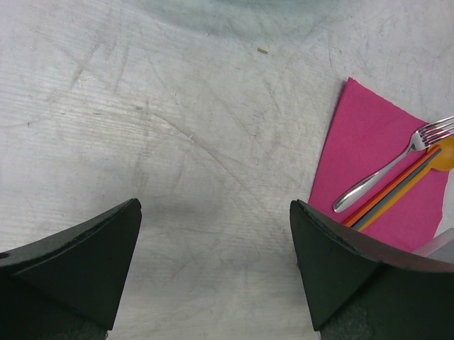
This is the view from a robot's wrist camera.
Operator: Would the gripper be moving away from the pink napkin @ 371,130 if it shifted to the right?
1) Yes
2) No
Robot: 2
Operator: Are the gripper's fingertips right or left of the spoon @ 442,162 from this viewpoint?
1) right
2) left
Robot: 2
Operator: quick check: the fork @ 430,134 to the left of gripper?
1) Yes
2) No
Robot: 2
